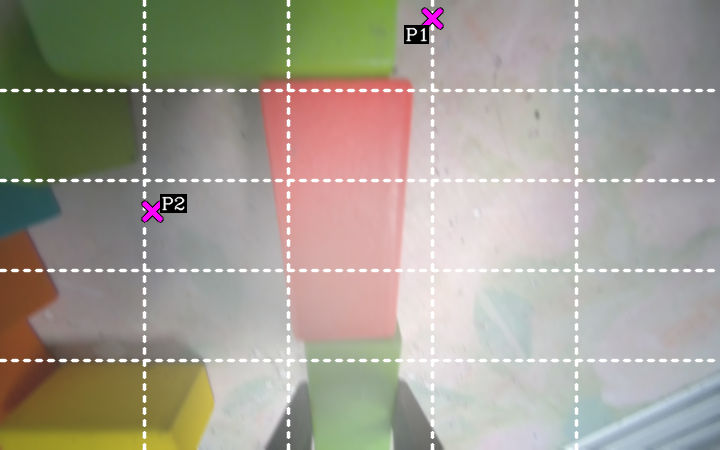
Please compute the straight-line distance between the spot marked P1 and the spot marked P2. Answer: 9.6 centimeters
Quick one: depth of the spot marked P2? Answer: 8.0 centimeters
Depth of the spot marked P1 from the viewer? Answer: 6.3 centimeters
